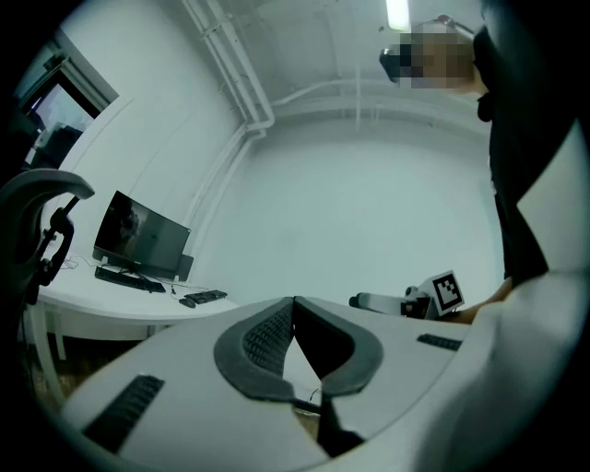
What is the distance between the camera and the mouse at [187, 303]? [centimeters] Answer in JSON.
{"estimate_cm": 64.7}
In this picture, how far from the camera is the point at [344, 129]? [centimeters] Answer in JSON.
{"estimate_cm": 162.7}
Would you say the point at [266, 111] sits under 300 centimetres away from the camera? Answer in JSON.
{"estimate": true}
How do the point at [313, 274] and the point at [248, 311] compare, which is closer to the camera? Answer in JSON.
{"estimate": "point at [248, 311]"}
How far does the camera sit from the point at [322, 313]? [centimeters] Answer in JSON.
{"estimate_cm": 7.9}
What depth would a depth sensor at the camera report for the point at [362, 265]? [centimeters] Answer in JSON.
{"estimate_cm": 100.2}
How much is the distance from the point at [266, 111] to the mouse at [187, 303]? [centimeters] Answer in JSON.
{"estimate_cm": 204.1}
